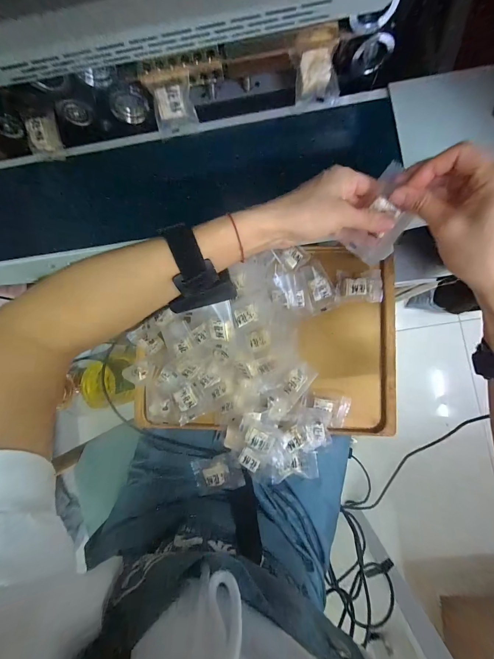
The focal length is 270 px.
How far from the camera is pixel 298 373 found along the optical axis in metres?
0.419

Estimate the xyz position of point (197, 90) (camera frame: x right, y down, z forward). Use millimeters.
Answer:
(-63, -306, 342)

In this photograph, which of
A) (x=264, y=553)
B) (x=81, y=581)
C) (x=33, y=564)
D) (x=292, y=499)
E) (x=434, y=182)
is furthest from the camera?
(x=292, y=499)

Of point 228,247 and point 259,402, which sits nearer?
point 228,247

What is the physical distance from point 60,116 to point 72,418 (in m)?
0.971

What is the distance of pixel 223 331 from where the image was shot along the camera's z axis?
1.296 feet

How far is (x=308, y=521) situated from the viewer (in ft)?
1.337

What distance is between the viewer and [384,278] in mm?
446

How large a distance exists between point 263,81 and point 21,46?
10.84 inches

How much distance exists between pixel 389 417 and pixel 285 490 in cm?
20.1

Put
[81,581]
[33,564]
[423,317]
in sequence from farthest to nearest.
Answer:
1. [423,317]
2. [81,581]
3. [33,564]

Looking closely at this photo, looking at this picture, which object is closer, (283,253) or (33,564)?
(33,564)

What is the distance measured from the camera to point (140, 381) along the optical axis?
0.419 meters

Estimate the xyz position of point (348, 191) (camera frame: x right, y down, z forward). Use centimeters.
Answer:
(9.3, -12.6, 24.4)

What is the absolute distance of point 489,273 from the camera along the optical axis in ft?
0.664

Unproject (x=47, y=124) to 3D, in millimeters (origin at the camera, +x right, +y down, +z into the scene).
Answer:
(-251, -258, 337)

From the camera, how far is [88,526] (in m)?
0.542

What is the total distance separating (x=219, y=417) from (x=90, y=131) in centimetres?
45.8

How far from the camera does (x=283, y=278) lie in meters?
0.410

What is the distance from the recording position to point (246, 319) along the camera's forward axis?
0.391m

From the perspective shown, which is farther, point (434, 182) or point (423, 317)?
point (423, 317)

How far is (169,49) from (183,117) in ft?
0.203
